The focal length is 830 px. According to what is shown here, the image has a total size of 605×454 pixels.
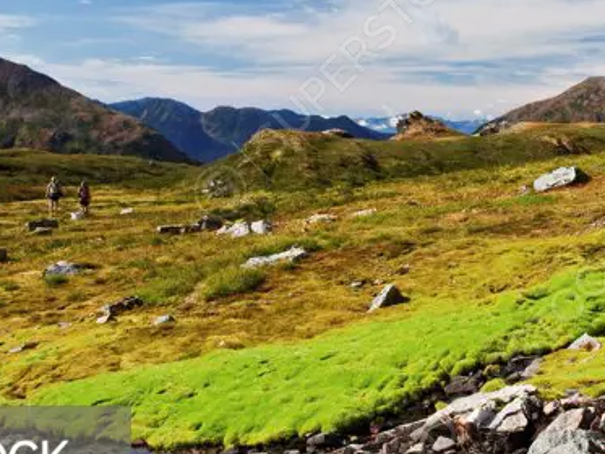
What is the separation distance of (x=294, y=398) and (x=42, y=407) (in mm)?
8133

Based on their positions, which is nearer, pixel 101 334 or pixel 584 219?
pixel 101 334

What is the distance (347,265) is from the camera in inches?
1779

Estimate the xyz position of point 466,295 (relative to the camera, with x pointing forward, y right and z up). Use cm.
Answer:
(3388, 675, -283)

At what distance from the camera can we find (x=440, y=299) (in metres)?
34.4

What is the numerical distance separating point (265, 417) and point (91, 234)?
61.5 meters

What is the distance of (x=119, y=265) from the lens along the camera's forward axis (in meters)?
57.6

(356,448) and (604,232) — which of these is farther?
(604,232)

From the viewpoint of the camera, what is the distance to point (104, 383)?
29.7m

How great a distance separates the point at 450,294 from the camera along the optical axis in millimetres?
34961

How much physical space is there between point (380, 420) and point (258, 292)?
19796 mm

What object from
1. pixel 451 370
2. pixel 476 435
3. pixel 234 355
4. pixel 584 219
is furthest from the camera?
pixel 584 219

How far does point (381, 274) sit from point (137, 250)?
27.3 metres

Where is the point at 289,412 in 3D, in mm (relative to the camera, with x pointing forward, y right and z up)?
(24142, -145, -4976)

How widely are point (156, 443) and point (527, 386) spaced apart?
32.7ft

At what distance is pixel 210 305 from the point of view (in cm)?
4049

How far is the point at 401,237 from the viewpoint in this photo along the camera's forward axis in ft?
165

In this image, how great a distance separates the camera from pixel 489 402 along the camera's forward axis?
69.5ft

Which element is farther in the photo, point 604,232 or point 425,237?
point 425,237

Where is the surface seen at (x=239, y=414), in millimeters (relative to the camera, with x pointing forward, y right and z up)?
(24754, -1502, -5061)

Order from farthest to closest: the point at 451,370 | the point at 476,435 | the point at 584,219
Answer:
the point at 584,219 → the point at 451,370 → the point at 476,435

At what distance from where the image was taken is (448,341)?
90.0ft

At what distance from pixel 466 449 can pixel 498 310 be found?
1091cm
